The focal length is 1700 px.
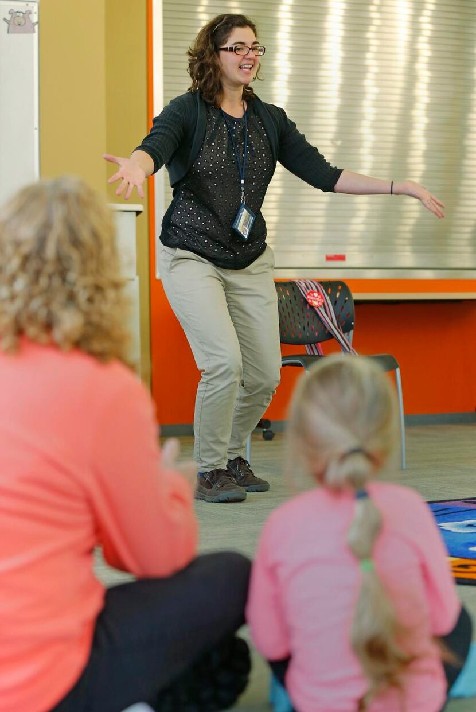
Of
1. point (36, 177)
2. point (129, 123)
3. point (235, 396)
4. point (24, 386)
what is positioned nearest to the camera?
point (24, 386)

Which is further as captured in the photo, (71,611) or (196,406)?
(196,406)

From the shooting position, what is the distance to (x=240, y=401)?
618 centimetres

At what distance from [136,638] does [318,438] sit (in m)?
0.36

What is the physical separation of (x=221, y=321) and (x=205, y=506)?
61 centimetres

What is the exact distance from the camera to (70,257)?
1947mm

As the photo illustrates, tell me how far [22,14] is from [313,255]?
3.03 metres

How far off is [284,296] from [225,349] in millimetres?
2251

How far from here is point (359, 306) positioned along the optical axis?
10.3m

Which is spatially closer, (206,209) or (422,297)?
(206,209)

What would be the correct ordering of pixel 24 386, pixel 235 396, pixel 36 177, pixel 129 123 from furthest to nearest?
pixel 129 123 → pixel 36 177 → pixel 235 396 → pixel 24 386

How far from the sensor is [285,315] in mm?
7772

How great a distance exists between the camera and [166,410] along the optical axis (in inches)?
383

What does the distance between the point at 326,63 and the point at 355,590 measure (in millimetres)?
8217

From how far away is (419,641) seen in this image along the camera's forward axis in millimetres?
2073

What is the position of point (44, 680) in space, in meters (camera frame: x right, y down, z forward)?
(-0.22, 0.37, 1.94)

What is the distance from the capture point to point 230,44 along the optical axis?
5648 millimetres

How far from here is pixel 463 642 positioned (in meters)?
2.48

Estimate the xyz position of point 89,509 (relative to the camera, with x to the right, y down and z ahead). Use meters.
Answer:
(-0.18, 0.18, 2.02)

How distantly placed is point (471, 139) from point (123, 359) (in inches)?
346

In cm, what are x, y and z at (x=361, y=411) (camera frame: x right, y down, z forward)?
(15, 7, 203)

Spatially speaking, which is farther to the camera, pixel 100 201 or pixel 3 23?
pixel 3 23

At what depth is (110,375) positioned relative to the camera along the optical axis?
1952 millimetres
